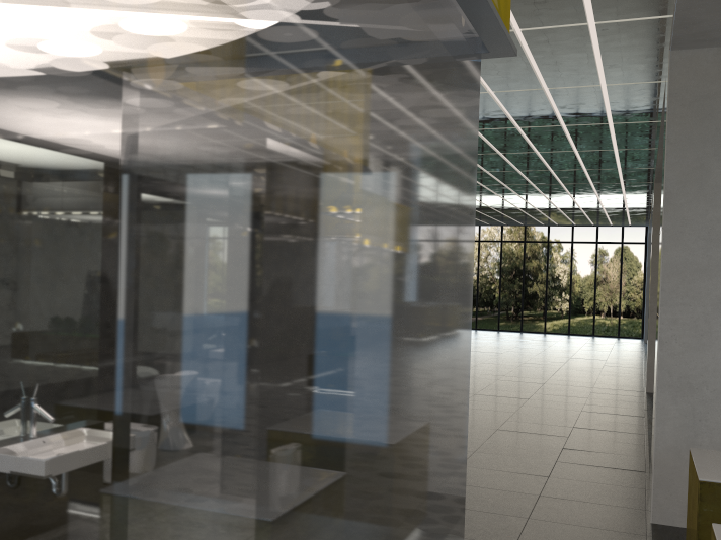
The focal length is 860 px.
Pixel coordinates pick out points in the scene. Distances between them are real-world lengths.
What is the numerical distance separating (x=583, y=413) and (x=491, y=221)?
29.0 m

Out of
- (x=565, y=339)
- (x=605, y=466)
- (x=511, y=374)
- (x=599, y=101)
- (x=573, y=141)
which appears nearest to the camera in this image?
(x=605, y=466)

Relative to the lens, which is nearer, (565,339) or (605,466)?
(605,466)

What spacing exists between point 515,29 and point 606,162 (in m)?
12.9

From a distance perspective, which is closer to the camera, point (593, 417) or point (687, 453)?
point (687, 453)

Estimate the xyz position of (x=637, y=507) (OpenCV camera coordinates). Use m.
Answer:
(3.31, 2.90, 11.21)

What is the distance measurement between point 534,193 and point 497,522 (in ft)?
76.8

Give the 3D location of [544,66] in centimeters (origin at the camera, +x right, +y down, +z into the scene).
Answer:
(266, -300, 1349)

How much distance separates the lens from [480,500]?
1097 centimetres

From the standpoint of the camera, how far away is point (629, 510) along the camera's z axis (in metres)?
11.0

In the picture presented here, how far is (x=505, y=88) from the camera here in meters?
15.0

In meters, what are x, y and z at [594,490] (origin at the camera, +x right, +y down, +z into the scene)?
(3.00, 2.90, 11.93)

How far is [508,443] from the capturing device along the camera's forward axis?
1501cm

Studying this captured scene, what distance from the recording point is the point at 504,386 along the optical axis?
916 inches

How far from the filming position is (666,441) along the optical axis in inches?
413

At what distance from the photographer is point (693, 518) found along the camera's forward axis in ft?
26.3

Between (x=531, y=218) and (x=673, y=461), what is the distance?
35.0 meters

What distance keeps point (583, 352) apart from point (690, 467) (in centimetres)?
2872

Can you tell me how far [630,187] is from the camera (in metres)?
29.9

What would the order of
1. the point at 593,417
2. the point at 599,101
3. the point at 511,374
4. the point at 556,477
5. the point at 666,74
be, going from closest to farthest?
the point at 666,74 < the point at 556,477 < the point at 599,101 < the point at 593,417 < the point at 511,374

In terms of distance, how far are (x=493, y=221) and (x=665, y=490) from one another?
37.6 m

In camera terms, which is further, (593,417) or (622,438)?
(593,417)

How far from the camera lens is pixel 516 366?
29135mm
